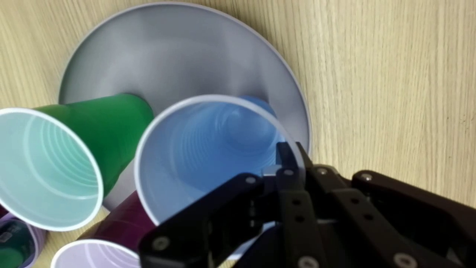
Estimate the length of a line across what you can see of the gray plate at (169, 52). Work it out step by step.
Actual span ~ 21.0 cm
Edge pixels: (79, 45), (298, 85)
Span in the image = sqrt((298 - 79)**2 + (85 - 45)**2) = 223 px
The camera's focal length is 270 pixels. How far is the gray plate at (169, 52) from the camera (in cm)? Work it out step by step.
Depth = focal length * actual span / span in the image = 270 * 21.0 / 223 = 25.4 cm
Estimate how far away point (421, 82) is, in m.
0.25
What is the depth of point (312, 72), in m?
0.26
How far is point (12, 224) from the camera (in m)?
0.34
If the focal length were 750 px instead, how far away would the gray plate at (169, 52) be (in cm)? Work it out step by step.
Depth = focal length * actual span / span in the image = 750 * 21.0 / 223 = 70.6 cm
